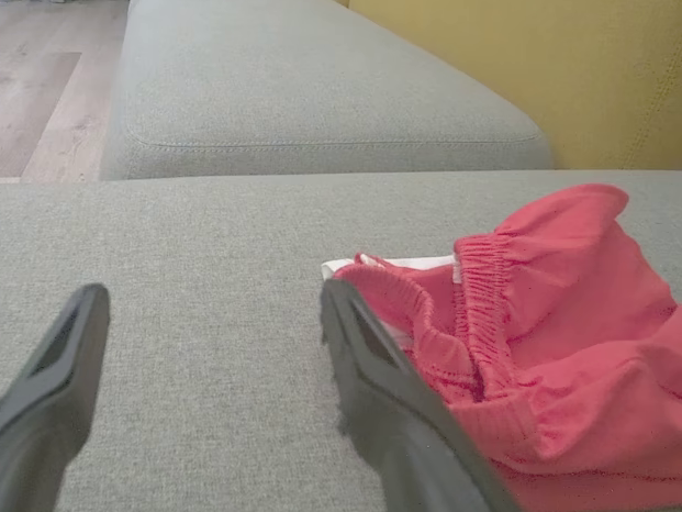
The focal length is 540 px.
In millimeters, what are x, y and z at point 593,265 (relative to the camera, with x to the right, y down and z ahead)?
(107, 4, 263)

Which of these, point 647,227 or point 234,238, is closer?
point 234,238

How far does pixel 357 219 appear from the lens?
0.389 metres

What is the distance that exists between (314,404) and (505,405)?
86 millimetres

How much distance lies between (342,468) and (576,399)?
0.285 ft

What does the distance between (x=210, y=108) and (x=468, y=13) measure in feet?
1.872

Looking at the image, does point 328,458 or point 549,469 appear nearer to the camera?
point 549,469

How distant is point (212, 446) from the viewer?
0.214 metres

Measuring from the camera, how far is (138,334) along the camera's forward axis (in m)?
0.258

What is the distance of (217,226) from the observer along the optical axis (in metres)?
0.359

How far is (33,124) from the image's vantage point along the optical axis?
1390mm

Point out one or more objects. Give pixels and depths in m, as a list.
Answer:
- garment (585,371): 0.210 m

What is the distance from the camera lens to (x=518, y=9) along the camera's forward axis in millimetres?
867

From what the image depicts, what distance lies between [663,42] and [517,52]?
235 millimetres

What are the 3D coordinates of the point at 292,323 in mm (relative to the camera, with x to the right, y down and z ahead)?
(-25, 35, 283)

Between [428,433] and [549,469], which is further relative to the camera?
[549,469]

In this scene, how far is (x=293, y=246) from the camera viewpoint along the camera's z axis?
0.345 meters

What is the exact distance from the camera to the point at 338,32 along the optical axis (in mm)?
997
